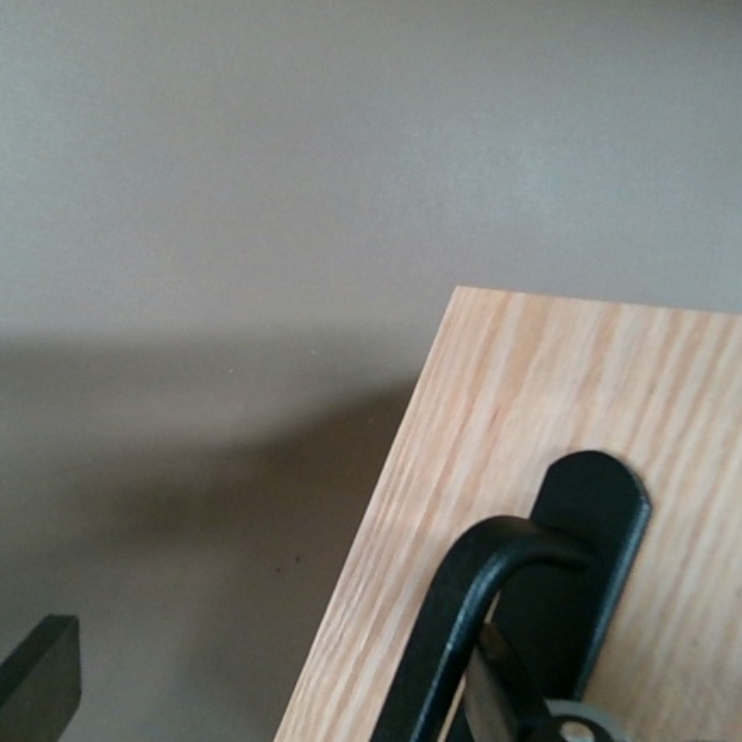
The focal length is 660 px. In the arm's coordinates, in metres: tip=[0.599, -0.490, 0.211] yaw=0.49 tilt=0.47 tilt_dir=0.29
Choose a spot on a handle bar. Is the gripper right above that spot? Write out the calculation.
Handle bar: at (454, 637)
Where the gripper would land: (110, 397)
Gap right in the picture: about 0.027 m
Gap up in the picture: about 0.005 m (measured in the arm's xy plane; from this camera angle, the point appears below the landing spot)
Picture right, in the arm's axes = (cos(yaw), sin(yaw)) = (cos(0.49), sin(0.49)) = (0.882, 0.471)
Picture up, in the arm's axes = (-sin(yaw), cos(yaw)) = (-0.471, 0.882)
Move = gap right * picture right + gap up * picture up = 0.027 * (0.882, 0.471) + 0.005 * (-0.471, 0.882) = (0.021, 0.017) m
Target = tip + move = (0.599, -0.490) + (0.021, 0.017) = (0.620, -0.473) m
Length of the move = sqrt(0.021^2 + 0.017^2) = 0.027 m
Lined up (within 0.02 m)? 0.027 >= 0.02, so no
